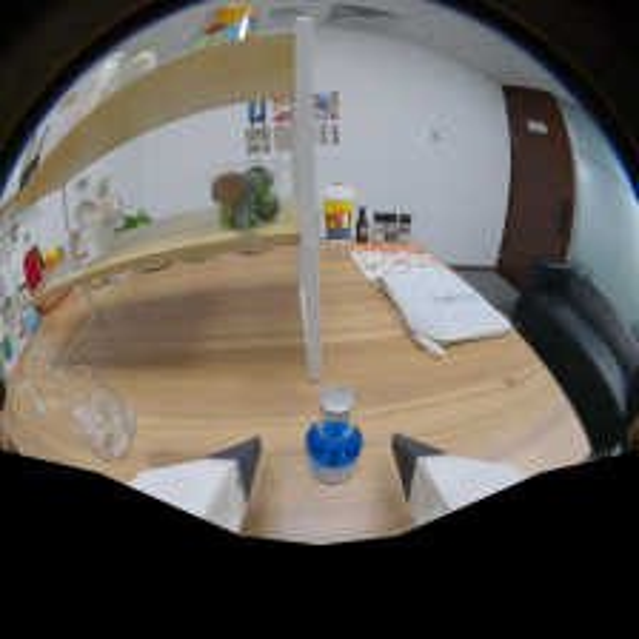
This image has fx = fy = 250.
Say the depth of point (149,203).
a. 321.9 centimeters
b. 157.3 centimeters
b
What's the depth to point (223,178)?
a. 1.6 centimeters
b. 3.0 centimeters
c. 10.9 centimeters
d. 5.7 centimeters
c
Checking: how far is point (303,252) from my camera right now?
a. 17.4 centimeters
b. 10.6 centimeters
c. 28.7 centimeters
a
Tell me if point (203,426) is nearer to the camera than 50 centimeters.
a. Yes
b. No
a
